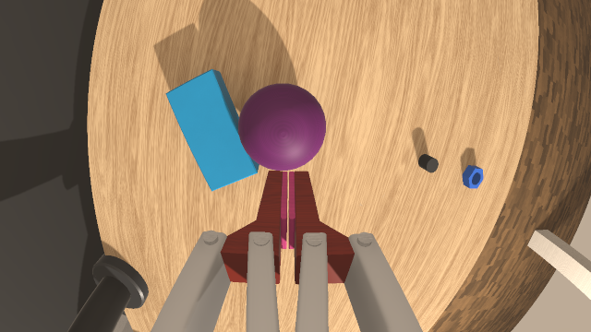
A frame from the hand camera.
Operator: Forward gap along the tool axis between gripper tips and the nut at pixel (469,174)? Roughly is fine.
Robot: Approx. 4 inches
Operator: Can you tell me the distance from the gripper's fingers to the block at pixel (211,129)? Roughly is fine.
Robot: Approx. 4 inches
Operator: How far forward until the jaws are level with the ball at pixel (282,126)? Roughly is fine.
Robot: Approx. 2 inches
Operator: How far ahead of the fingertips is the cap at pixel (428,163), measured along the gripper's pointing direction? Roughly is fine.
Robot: Approx. 4 inches
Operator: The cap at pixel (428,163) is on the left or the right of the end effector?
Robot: Right
